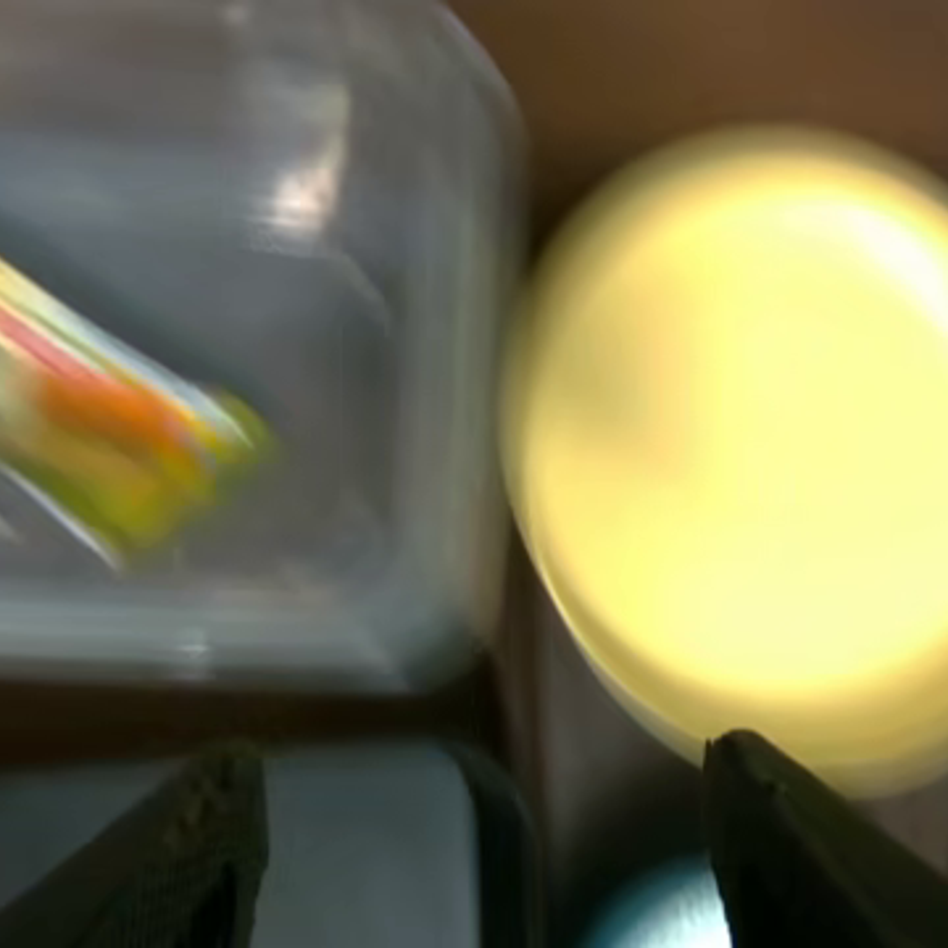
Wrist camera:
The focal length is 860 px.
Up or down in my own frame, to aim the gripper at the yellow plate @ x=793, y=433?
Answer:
down
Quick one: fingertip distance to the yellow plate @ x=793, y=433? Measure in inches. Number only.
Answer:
8.3
